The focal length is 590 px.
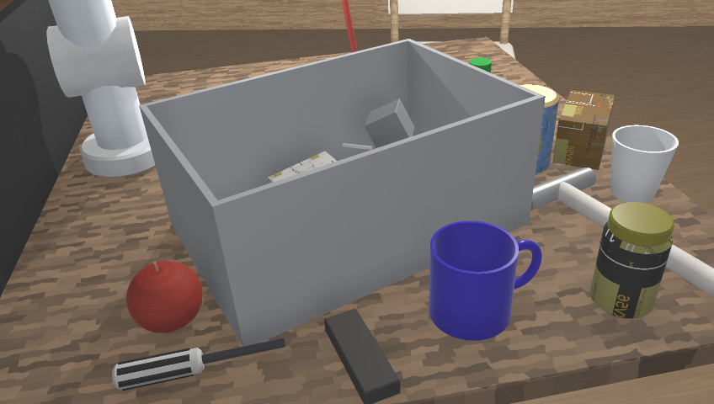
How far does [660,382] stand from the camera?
137.2cm

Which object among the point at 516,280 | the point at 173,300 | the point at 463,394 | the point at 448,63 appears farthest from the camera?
the point at 448,63

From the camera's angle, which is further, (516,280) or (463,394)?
(516,280)

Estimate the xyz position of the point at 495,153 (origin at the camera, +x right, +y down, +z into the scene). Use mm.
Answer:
(152, -53, 643)

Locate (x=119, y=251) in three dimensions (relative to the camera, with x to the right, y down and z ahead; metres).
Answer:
(-0.295, 0.061, 0.731)

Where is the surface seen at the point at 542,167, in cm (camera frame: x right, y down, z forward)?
(26.0, -4.9, 82.3)

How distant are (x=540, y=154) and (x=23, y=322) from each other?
66.5 cm

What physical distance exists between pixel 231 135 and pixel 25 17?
399 mm

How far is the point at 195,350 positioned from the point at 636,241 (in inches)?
16.55

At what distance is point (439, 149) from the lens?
597 mm

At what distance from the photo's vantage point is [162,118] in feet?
2.282

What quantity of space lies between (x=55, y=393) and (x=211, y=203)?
0.245 m

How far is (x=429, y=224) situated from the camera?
0.640 m

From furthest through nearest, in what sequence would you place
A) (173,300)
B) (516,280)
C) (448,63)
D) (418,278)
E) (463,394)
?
(448,63)
(418,278)
(516,280)
(173,300)
(463,394)

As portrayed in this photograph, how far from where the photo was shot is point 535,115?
2.131ft

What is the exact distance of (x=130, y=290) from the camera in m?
0.579

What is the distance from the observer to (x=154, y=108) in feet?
2.249

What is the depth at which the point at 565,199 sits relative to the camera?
0.750 metres

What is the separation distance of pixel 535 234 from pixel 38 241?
0.630 metres

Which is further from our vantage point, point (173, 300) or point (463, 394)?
point (173, 300)

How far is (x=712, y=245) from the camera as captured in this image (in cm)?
68.0

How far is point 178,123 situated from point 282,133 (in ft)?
0.460

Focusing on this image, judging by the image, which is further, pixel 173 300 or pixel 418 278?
pixel 418 278
